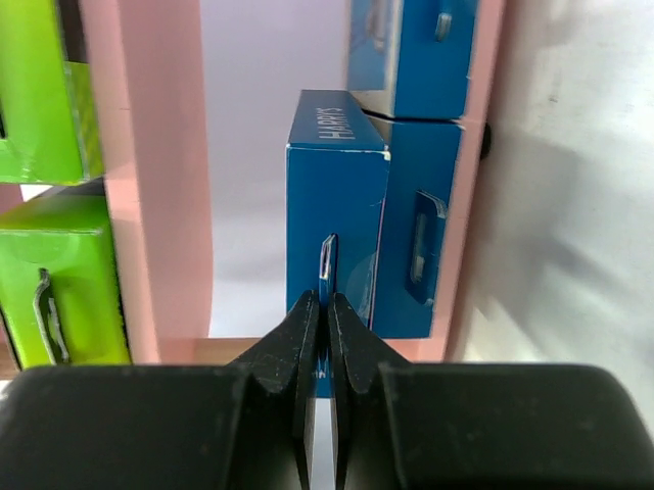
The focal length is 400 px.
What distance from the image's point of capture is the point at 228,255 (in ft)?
1.745

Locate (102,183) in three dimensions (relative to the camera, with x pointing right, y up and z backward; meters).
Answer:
(-0.131, 0.036, -0.235)

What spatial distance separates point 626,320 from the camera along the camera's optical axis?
0.410 feet

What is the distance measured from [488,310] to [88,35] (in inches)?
8.96

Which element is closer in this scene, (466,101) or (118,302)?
(466,101)

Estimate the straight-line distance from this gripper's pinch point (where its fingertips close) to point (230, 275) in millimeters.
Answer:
414

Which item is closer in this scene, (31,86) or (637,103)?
(637,103)

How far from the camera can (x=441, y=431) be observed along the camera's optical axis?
0.098 ft

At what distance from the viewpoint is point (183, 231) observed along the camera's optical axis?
0.275 meters

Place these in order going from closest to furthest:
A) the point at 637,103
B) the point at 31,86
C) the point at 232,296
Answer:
the point at 637,103 < the point at 31,86 < the point at 232,296

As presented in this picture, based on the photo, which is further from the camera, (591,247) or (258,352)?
(591,247)

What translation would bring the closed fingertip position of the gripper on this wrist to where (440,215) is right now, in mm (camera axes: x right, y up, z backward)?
(52, 30, -20)

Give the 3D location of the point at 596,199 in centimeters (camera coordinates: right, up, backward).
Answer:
(9.4, 1.5, -13.8)

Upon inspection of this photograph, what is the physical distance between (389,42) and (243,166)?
0.338 m

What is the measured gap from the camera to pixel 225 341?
0.326m

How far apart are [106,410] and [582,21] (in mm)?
185

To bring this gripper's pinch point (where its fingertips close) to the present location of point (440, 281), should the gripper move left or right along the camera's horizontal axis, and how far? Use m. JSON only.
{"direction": "right", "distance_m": 0.067}

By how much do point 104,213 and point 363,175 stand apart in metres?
0.141

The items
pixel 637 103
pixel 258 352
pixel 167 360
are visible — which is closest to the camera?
pixel 258 352

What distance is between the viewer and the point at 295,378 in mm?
76

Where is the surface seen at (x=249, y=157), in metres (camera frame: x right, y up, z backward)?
(-0.091, 0.104, -0.486)

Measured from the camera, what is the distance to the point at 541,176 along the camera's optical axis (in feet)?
0.554

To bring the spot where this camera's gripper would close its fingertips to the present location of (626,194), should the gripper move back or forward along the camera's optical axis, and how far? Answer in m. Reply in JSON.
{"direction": "back", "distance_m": 0.024}

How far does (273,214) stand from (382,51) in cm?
34.3

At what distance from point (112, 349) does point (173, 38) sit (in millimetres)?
187

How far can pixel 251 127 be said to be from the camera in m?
0.472

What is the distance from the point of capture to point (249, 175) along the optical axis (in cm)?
49.4
